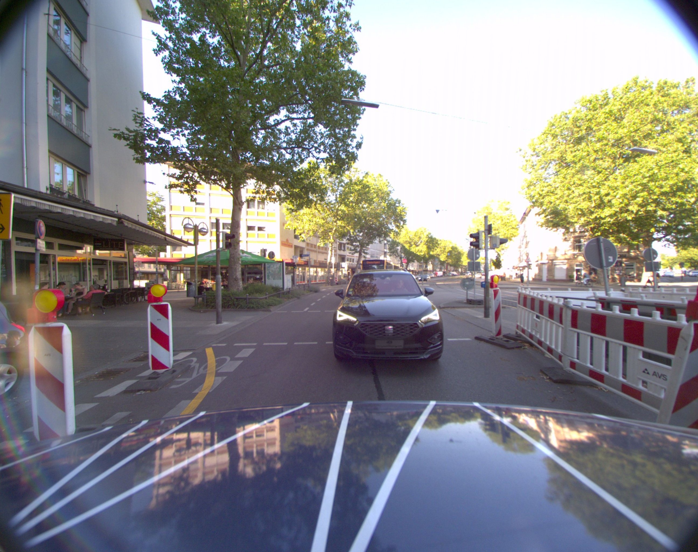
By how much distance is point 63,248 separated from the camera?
11.1m

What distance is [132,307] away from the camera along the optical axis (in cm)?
1279

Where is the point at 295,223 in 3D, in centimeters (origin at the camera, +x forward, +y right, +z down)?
(3135, -700, -703)

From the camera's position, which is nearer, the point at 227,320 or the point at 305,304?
the point at 227,320

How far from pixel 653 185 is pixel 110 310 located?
4024cm

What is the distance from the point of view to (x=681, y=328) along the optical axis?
3104 mm

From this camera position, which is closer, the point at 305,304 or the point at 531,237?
the point at 305,304

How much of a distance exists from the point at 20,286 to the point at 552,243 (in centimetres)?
5669

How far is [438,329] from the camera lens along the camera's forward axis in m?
3.83

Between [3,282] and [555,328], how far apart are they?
14.9m

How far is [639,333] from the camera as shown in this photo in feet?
8.05

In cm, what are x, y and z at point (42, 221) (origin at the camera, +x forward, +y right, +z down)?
(840, -1053, -195)

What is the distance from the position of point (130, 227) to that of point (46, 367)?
1000cm

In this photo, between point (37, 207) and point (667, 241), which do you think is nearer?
point (37, 207)

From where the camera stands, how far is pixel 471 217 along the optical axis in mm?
58273

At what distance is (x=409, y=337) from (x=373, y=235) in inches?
1824

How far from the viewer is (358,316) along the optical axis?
3.91 metres

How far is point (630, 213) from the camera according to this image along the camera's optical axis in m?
24.1

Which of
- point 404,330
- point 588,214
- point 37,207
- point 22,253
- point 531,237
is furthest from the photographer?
point 531,237

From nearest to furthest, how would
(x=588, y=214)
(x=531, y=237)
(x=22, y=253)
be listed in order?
(x=22, y=253) → (x=588, y=214) → (x=531, y=237)

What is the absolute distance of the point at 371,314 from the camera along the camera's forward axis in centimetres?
409

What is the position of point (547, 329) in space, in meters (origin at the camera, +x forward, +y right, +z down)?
(4.00, 3.21, 0.83)

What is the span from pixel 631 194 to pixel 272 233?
37.1 metres
